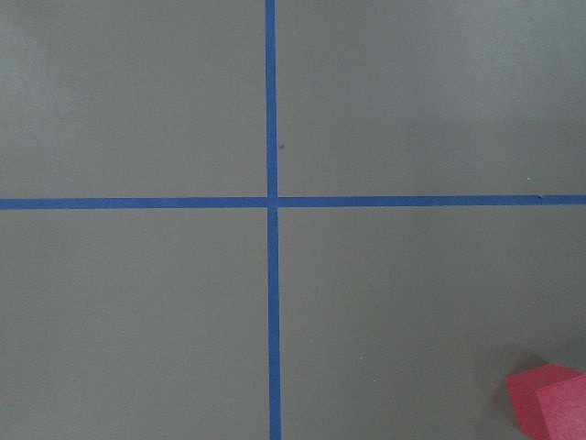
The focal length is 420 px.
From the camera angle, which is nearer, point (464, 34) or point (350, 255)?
point (350, 255)

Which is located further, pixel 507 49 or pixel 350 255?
pixel 507 49

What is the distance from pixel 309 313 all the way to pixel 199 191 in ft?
0.503

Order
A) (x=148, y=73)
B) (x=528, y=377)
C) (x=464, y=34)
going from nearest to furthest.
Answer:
(x=528, y=377) < (x=148, y=73) < (x=464, y=34)

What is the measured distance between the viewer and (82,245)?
387mm

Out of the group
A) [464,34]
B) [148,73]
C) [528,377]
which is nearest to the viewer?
[528,377]

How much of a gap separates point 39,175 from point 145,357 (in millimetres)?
194

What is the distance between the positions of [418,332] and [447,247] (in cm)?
8.5

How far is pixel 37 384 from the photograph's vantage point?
1.210 feet

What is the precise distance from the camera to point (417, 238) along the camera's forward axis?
409mm

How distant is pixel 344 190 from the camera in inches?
16.16

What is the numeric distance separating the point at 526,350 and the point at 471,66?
286mm

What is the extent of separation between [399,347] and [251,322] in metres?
0.139

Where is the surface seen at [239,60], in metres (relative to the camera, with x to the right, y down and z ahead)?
(-0.053, -0.160, 0.421)

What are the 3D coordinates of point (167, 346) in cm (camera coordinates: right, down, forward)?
(-11.3, 11.2, 38.0)

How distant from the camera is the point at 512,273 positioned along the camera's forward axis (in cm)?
41.0

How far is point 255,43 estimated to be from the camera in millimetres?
424

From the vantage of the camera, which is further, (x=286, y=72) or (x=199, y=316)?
(x=286, y=72)

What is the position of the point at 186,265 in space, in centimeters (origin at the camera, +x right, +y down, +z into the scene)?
(-9.8, 4.0, 39.1)

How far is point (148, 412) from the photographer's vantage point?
14.63 inches

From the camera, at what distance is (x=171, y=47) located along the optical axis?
0.418 meters

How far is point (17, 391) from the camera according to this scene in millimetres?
367

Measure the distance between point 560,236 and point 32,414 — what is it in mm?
515
